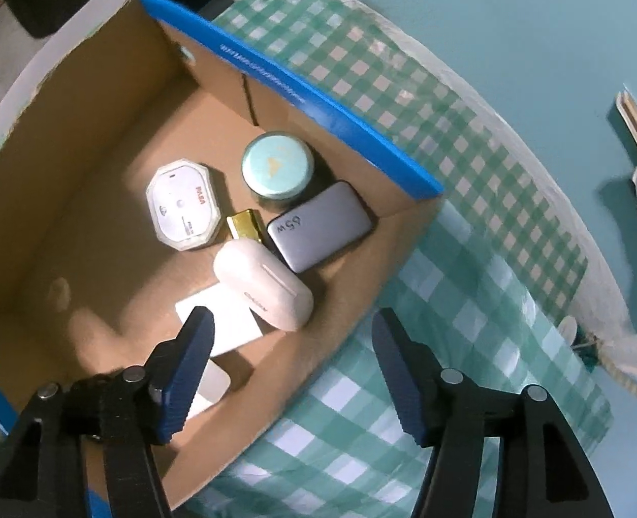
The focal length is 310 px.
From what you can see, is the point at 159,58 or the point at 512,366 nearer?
the point at 159,58

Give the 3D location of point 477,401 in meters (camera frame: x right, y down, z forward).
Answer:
(0.042, 0.038, 0.069)

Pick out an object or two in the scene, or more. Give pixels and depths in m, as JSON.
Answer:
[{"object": "grey power bank", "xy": [319, 226], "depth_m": 0.205}, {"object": "white charger", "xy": [225, 326], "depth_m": 0.209}, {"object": "gold bar", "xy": [246, 224], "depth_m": 0.228}]

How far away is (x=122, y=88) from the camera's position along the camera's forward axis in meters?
0.180

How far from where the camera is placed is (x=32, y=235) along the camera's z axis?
0.183 metres

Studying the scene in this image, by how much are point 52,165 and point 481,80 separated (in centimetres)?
73.1

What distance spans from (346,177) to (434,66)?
58.8 cm

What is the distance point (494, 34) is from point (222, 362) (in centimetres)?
65.8

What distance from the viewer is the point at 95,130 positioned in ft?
0.608

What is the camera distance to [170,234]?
0.210 meters

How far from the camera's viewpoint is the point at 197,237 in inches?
8.36

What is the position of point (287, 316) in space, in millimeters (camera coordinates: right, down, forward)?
(-19, 36, 196)

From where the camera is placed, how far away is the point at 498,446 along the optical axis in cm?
26.7

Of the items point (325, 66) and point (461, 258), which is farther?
point (325, 66)

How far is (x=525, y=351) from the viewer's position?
26.9 cm

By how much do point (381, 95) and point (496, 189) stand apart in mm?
333

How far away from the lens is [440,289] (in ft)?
0.840

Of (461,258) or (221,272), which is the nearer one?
(221,272)
